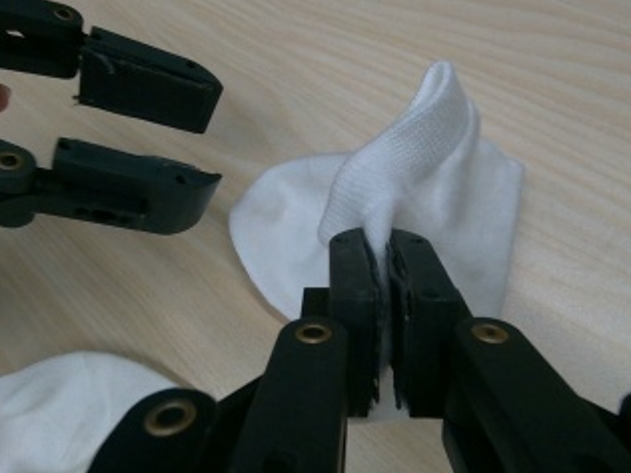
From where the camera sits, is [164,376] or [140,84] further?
[164,376]

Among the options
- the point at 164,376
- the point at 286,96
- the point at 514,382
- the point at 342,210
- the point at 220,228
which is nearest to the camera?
the point at 514,382

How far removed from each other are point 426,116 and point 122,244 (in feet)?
0.475

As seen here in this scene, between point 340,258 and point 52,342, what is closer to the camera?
point 340,258

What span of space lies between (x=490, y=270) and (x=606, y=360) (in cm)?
4.5

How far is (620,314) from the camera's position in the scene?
0.446 ft

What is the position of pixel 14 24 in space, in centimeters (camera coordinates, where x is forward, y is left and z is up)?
(12.3, 8.3, 5.8)

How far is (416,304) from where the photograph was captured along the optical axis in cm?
7.4

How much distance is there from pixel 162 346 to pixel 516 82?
0.178 m

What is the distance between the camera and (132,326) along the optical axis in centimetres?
17.2

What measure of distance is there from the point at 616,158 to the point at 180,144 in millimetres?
182

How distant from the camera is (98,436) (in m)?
0.153

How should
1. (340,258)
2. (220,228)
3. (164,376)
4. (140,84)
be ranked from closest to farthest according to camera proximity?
1. (340,258)
2. (140,84)
3. (164,376)
4. (220,228)

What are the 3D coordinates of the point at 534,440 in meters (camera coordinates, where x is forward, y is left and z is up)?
(0.048, -0.025, -0.023)

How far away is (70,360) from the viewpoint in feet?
0.517

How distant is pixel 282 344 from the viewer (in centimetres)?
6.8

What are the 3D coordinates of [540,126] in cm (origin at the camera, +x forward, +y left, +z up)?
(16.8, -9.0, 4.4)

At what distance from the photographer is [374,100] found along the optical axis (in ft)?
0.623

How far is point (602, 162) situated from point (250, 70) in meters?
0.159

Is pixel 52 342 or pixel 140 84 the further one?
pixel 52 342

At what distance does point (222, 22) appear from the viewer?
0.231 meters

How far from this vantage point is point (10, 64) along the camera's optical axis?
0.132m

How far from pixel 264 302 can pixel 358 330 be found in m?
0.091
